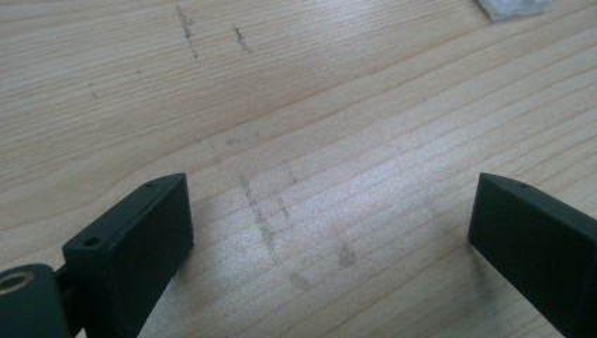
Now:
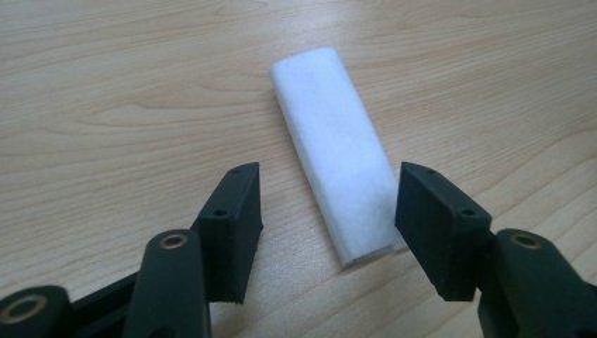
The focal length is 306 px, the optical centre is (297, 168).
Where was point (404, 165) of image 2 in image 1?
on the gripper
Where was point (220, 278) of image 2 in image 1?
on the gripper
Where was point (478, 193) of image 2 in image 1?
out of view
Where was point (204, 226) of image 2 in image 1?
on the gripper
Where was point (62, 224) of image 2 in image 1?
out of view
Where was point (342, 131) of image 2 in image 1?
out of view
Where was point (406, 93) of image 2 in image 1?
out of view
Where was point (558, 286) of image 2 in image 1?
on the gripper
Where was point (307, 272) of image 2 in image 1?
[462, 26]
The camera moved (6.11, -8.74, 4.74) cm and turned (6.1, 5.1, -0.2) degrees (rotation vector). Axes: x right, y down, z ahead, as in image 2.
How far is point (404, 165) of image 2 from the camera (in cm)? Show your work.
Same point in image 1: it moves with the camera, so can't triangulate
Depth by eye ≈ 8.8 cm
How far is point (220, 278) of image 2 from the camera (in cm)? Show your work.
Same point in image 1: it moves with the camera, so can't triangulate
Depth by eye ≈ 7.2 cm
